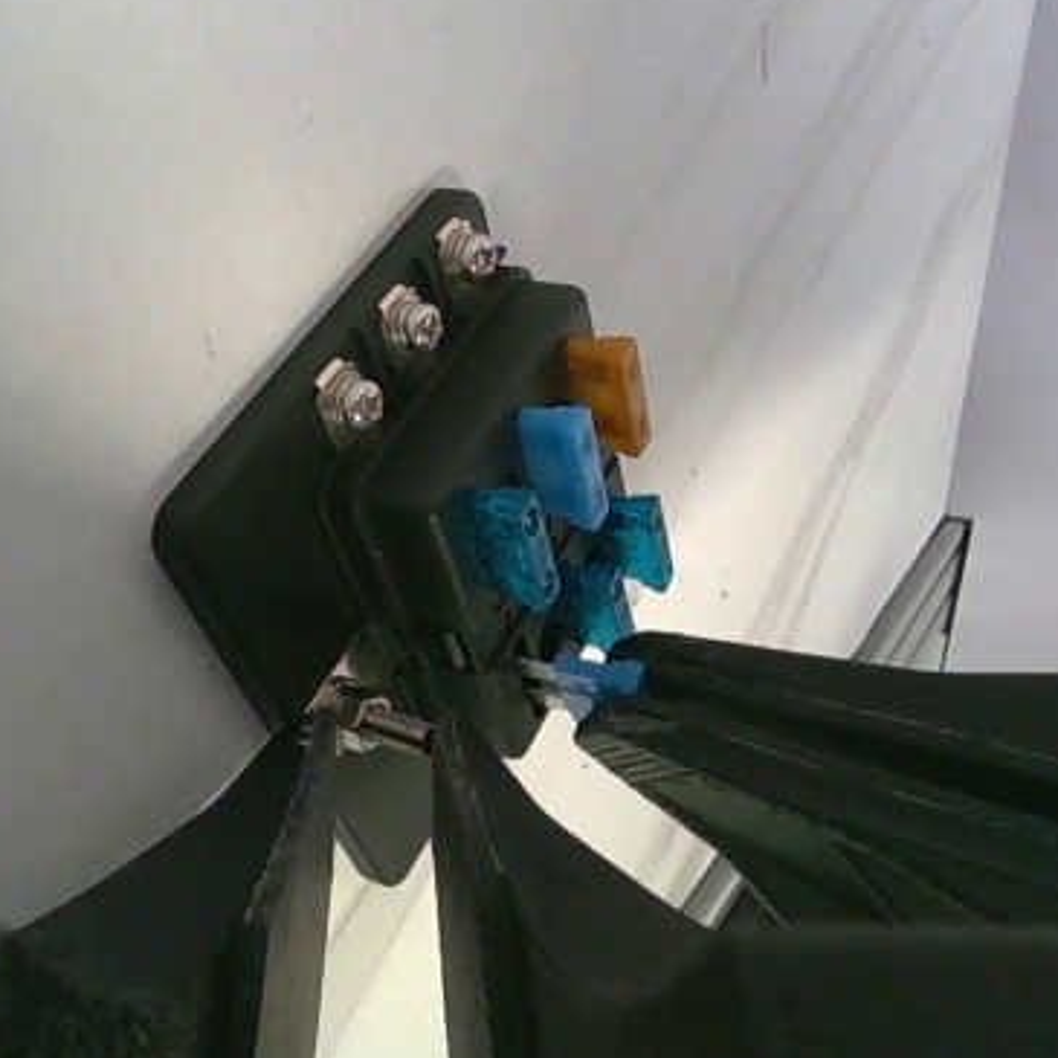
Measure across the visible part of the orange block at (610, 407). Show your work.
Real size ≈ 1.6 cm
Edge pixels: (599, 336), (617, 451)
Apparent size = √((617 - 599)² + (451 - 336)²) = 116 px
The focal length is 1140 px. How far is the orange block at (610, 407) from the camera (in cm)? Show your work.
Distance from the camera = focal length · real size / apparent size = 1140 · 1.6 / 116 = 15.7 cm
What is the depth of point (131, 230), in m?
0.117
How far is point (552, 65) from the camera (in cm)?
17.6
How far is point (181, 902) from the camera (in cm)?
8.4
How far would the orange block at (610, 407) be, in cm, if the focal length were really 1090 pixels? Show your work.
Distance from the camera = focal length · real size / apparent size = 1090 · 1.6 / 116 = 15.0 cm
